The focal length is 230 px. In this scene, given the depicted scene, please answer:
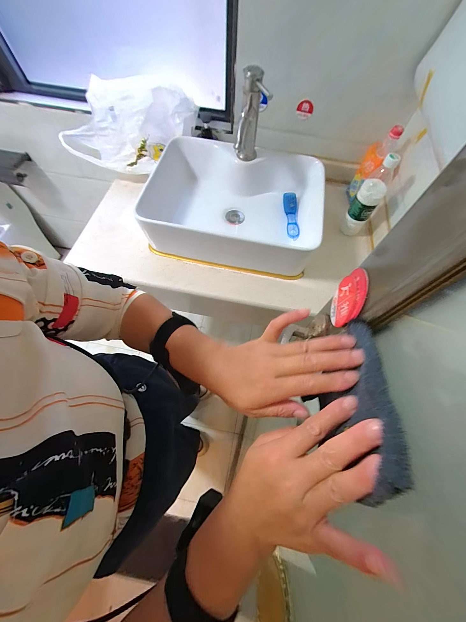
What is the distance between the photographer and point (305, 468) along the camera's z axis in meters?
0.18

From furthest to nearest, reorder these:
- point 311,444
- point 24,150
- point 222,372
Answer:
point 24,150 → point 222,372 → point 311,444

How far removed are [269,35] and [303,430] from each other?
36.64 inches

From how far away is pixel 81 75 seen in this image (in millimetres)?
714

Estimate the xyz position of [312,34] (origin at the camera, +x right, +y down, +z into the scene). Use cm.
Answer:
(22.0, -76.1, 64.5)

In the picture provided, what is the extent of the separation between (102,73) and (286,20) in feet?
1.77

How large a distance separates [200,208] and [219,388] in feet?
2.50

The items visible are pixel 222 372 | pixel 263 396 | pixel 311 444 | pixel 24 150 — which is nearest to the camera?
pixel 311 444

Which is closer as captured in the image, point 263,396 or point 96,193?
point 263,396

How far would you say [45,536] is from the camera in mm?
140

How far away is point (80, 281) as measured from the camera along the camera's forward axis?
10.96 inches

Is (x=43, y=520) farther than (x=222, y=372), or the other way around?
(x=222, y=372)

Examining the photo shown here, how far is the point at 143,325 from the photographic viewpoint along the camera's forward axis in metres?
0.34

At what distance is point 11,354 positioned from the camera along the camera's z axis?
16.7 cm

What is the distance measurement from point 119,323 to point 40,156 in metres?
1.11

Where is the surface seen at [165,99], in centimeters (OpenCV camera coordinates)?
(-19.5, -61.3, 68.2)

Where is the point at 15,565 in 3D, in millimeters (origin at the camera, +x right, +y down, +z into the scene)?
(-120, 140, 129)

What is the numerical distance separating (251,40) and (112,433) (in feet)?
3.17

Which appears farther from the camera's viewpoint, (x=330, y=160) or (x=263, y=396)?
(x=330, y=160)

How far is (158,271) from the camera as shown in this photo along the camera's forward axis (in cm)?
66.3

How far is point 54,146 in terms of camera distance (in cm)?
91.1

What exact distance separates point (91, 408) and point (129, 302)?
153 millimetres

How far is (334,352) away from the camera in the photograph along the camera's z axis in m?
0.22
